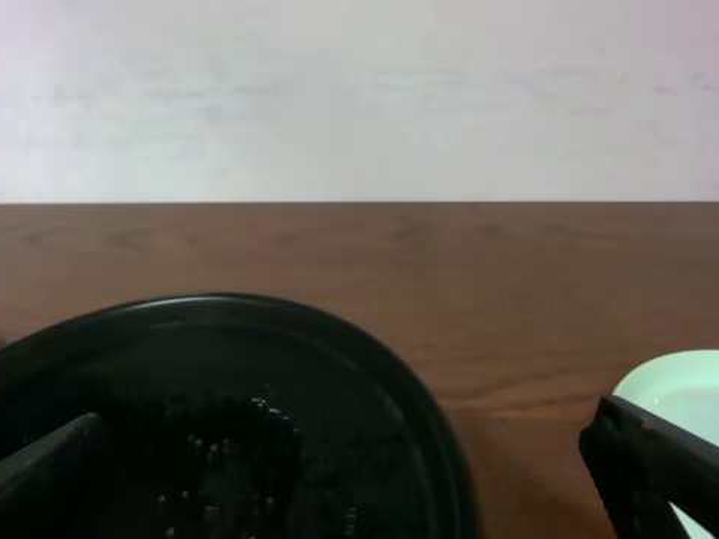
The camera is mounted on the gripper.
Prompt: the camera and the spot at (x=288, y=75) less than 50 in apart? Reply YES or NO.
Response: YES

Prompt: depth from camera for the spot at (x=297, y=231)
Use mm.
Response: approximately 556 mm

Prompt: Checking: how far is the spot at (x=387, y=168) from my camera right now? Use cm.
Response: approximately 60.6 cm

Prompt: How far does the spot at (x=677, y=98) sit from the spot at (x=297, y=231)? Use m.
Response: approximately 0.449 m

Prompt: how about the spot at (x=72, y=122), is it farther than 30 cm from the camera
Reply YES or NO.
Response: YES

